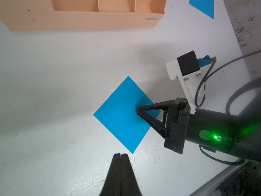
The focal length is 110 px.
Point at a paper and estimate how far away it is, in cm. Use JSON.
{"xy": [120, 117], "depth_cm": 24.4}
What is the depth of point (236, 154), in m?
0.15
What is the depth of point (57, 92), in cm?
21.3
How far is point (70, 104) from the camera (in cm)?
21.7
